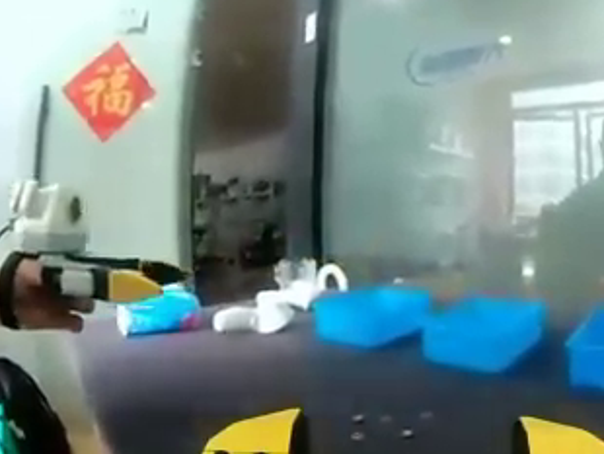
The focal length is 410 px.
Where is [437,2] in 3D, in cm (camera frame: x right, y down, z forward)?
(28.1, -52.1, 81.5)

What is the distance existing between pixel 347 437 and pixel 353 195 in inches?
30.53

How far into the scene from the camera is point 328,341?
59.1 cm

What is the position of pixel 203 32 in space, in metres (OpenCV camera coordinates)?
(-0.538, -0.936, 1.855)

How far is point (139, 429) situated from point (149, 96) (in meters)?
1.717

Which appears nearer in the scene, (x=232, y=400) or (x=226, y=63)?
(x=232, y=400)

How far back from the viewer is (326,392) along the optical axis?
0.411 meters

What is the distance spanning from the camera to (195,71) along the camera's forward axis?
73.37 inches

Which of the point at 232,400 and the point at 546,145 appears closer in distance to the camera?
the point at 232,400

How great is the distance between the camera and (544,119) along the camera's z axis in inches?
25.44

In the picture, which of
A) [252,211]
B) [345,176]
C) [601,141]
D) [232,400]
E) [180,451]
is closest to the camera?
[180,451]

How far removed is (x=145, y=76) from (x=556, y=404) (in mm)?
1928

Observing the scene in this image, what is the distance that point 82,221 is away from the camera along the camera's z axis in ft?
1.254

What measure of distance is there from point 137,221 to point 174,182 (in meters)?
0.248

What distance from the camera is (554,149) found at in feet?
2.087

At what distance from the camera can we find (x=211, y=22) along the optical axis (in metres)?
1.801

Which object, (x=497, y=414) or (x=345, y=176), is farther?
(x=345, y=176)

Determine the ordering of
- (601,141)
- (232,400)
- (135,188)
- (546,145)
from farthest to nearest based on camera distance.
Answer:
(135,188), (546,145), (601,141), (232,400)

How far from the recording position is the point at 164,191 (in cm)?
183.4

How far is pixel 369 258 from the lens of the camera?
39.64 inches

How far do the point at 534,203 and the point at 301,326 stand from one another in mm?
479

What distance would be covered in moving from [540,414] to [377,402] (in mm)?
158

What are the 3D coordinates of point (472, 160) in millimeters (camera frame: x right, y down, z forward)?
(339, -136, 773)
